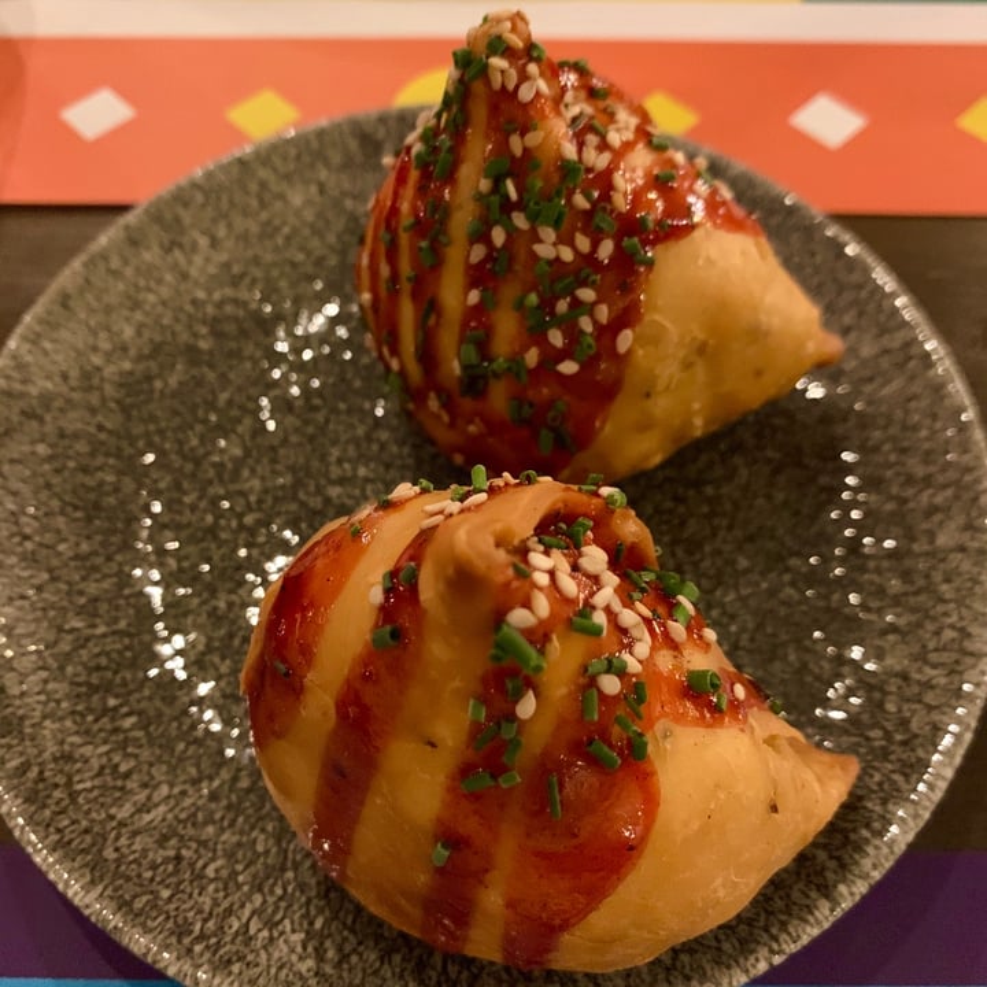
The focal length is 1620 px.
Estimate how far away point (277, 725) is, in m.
0.25
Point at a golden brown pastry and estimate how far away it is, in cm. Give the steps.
Location: (521, 728)
Edges: (270, 588), (784, 864)
Size in pixels = sqrt((784 - 270)^2 + (864 - 588)^2) = 583 px
Actual size: about 8.5 cm
Distance = focal length * actual size / size in pixels = 1620 * 8.5 / 583 = 23.6 cm
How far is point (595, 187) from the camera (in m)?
0.27
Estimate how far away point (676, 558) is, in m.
0.30
